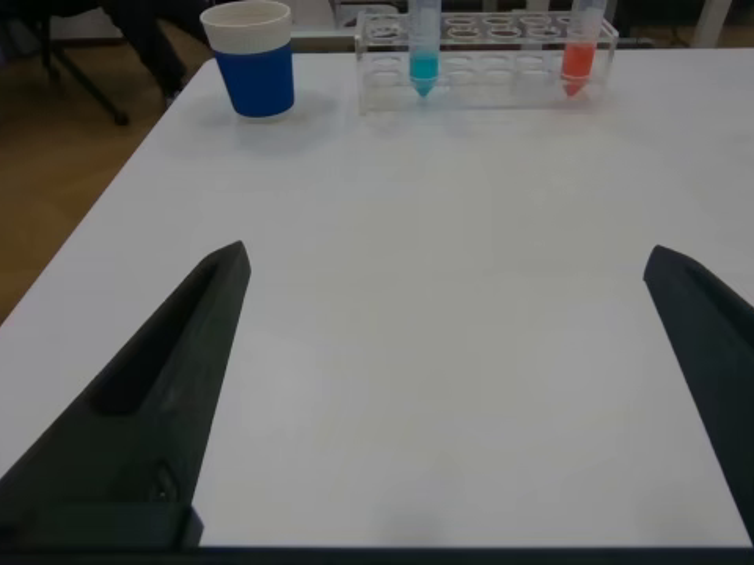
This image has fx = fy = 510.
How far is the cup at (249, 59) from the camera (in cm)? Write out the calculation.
True span: about 6.5 cm
Opposite edges: (217, 60), (290, 58)
Apparent span = sqrt((290 - 217)^2 + (60 - 58)^2) = 73 px
Distance = focal length * true span / apparent span = 510 * 6.5 / 73 = 45.4 cm
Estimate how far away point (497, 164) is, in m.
0.43
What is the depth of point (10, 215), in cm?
163.1
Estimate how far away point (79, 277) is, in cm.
33.7
